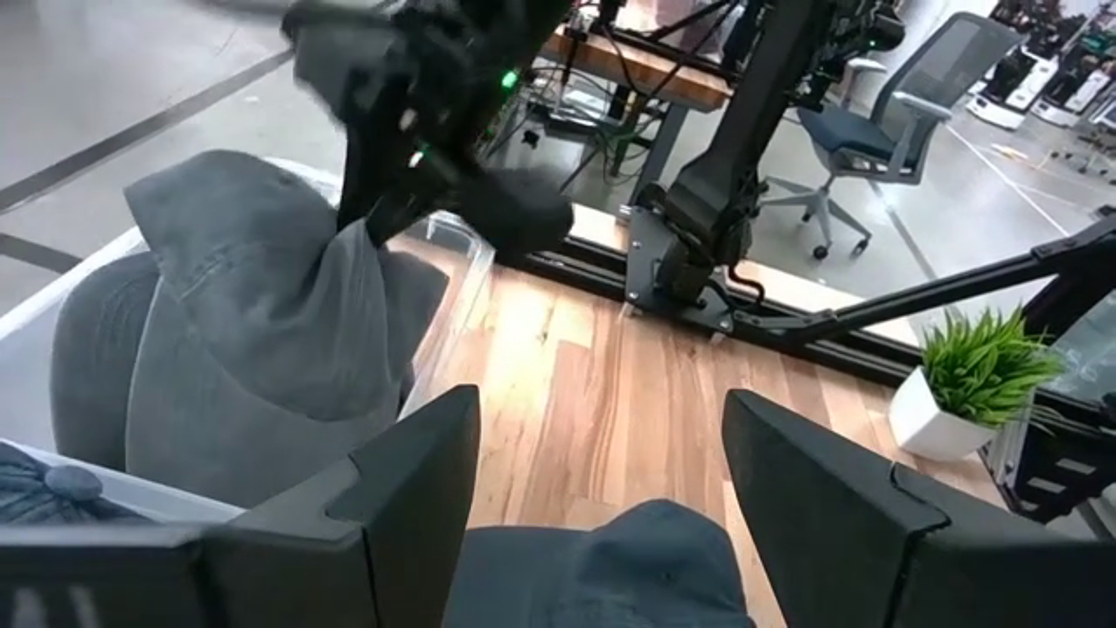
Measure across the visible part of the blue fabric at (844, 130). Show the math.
True size: about 41.9 cm
Opposite edges: (802, 125), (888, 137)
Apparent size = sqrt((888 - 802)^2 + (137 - 125)^2) = 87 px
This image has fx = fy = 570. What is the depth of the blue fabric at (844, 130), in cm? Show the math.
Depth = focal length * true size / apparent size = 570 * 41.9 / 87 = 274.5 cm
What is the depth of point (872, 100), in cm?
305.1
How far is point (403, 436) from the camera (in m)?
0.08
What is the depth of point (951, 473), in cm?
57.9
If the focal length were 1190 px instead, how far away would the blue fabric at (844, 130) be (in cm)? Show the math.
Depth = focal length * true size / apparent size = 1190 * 41.9 / 87 = 573.1 cm
